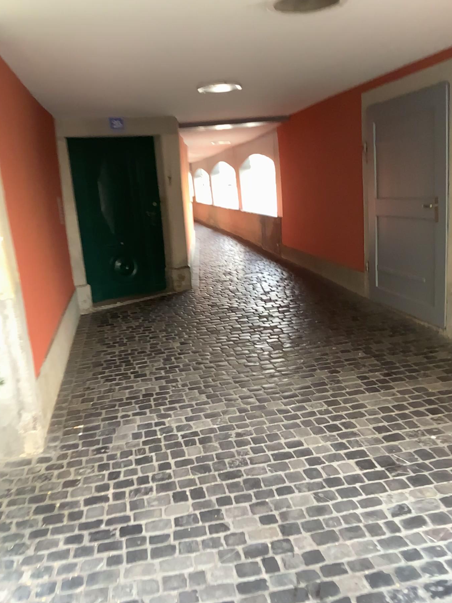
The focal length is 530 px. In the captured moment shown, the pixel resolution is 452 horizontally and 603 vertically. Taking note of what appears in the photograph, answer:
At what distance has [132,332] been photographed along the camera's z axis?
497 cm

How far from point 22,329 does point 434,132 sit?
325 cm

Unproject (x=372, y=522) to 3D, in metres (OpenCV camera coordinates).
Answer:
(0.59, 0.89, 2.15)

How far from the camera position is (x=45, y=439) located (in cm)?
302

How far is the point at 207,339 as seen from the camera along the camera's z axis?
462 centimetres

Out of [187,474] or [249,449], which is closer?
[187,474]

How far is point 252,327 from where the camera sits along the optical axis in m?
4.87

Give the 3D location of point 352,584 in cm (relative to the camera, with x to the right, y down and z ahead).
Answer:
(44, 98, 184)

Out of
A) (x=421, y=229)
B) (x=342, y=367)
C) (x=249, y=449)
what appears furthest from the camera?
(x=421, y=229)

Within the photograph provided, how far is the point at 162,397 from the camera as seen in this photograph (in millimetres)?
3505

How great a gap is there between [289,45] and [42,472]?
2.85 m

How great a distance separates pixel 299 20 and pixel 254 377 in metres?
2.22

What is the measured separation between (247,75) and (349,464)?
3026 mm

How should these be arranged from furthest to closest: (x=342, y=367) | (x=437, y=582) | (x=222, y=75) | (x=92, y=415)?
(x=222, y=75) > (x=342, y=367) > (x=92, y=415) > (x=437, y=582)

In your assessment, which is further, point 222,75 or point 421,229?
point 421,229

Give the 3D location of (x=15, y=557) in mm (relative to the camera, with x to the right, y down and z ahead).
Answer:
(-832, 1010, 2106)

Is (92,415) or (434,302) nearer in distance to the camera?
(92,415)

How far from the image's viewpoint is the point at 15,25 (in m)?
2.48

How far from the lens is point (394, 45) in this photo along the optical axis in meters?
3.58

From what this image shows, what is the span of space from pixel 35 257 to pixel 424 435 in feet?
8.65

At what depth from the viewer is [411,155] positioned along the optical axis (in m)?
4.37

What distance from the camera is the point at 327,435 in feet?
9.37

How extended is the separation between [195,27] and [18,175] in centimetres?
133
